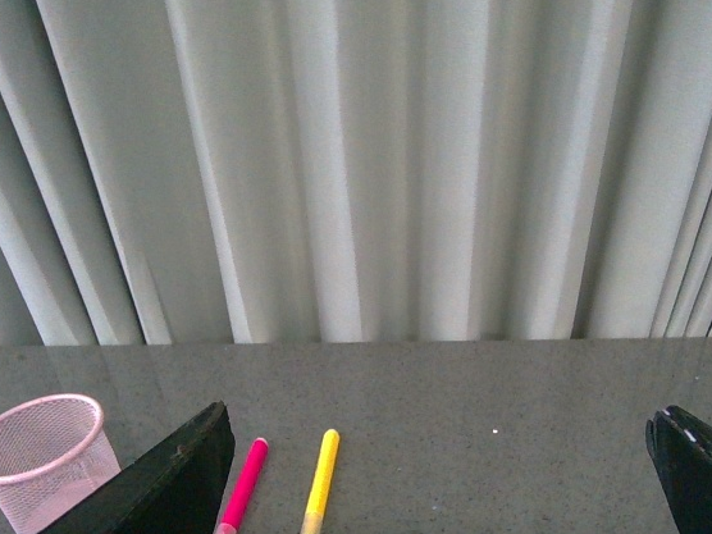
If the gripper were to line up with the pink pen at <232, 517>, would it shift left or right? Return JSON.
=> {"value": "left"}
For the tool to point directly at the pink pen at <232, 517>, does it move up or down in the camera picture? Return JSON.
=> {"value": "down"}
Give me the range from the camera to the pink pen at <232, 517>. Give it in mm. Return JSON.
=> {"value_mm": 409}
